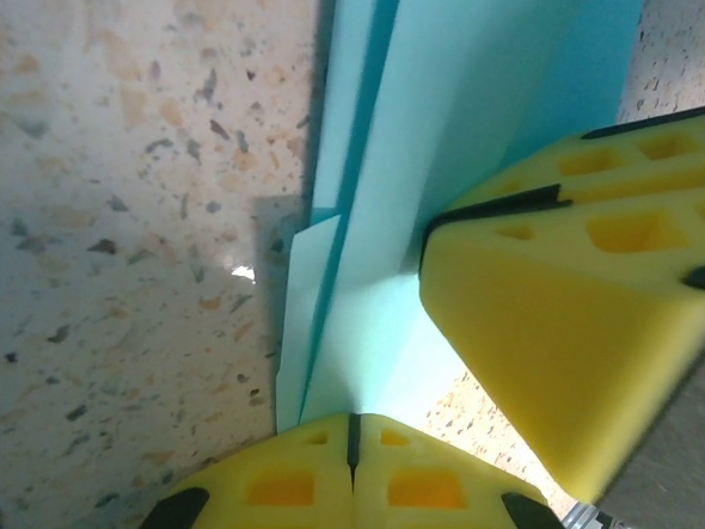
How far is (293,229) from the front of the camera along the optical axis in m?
0.069

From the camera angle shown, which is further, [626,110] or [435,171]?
[626,110]

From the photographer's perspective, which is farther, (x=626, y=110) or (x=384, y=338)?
(x=626, y=110)

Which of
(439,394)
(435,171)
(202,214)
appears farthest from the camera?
(439,394)

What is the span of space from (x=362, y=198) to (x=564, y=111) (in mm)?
59

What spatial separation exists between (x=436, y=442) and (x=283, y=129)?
55mm

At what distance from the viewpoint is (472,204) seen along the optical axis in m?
0.078

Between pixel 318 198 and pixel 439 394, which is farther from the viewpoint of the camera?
pixel 439 394

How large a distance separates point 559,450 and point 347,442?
0.032 meters

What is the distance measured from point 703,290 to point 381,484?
45 mm

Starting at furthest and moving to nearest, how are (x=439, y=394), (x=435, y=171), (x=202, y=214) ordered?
1. (x=439, y=394)
2. (x=435, y=171)
3. (x=202, y=214)

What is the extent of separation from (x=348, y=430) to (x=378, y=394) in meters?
0.017

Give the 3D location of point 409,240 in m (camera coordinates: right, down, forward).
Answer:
(0.010, -0.004, 0.081)

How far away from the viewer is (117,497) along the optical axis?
0.064 meters

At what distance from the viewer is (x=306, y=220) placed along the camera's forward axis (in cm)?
7.0

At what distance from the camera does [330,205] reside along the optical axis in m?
0.070

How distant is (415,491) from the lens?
0.071m

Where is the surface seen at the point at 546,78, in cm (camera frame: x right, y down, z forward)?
(3.8, -3.7, 9.2)

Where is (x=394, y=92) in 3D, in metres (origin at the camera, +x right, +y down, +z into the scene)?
(0.006, -0.025, 0.068)

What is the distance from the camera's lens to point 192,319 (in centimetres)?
6.3

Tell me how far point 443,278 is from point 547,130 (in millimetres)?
50

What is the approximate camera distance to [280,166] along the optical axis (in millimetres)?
63

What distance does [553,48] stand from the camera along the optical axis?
89 mm
